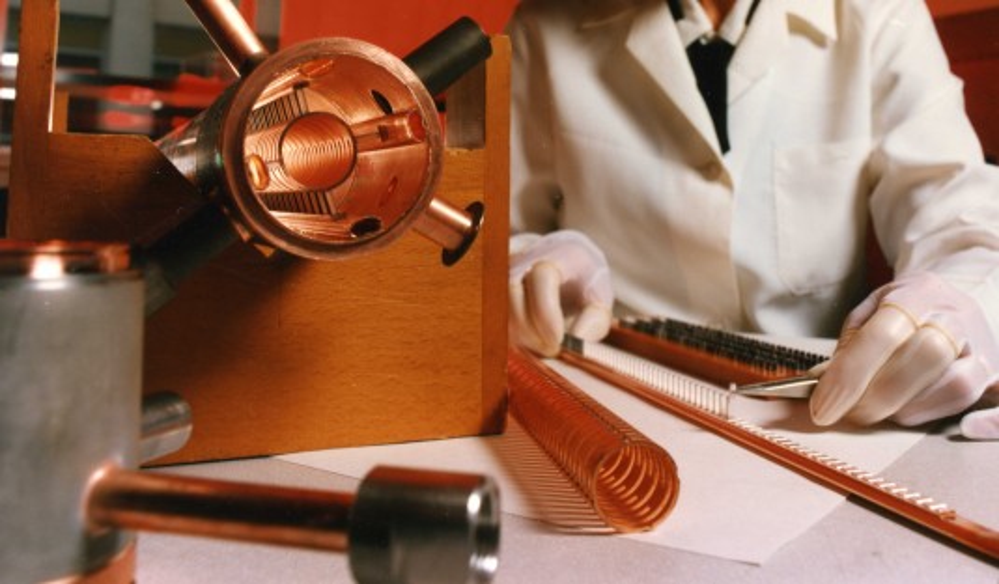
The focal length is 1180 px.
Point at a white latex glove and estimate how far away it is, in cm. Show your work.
Pixel: (557, 290)
Edge pixels: (557, 353), (559, 232)
Apparent size = √((559 - 557)² + (353 - 232)²) = 121 px
True size ≈ 11.5 cm
Distance = focal length × true size / apparent size = 1180 × 11.5 / 121 = 112.1 cm
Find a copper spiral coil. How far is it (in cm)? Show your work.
Pixel: (594, 446)
Edge pixels: (508, 364), (665, 515)
Apparent size = √((665 - 508)² + (515 - 364)²) = 218 px
True size ≈ 11.5 cm
Distance = focal length × true size / apparent size = 1180 × 11.5 / 218 = 62.2 cm
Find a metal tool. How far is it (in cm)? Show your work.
Pixel: (779, 387)
Edge pixels: (732, 390), (816, 383)
Apparent size = √((816 - 732)² + (390 - 383)²) = 84 px
True size ≈ 5.8 cm
Distance = focal length × true size / apparent size = 1180 × 5.8 / 84 = 81.5 cm
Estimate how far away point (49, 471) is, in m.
0.446
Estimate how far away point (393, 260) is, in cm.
69.6
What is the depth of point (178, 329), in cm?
65.2
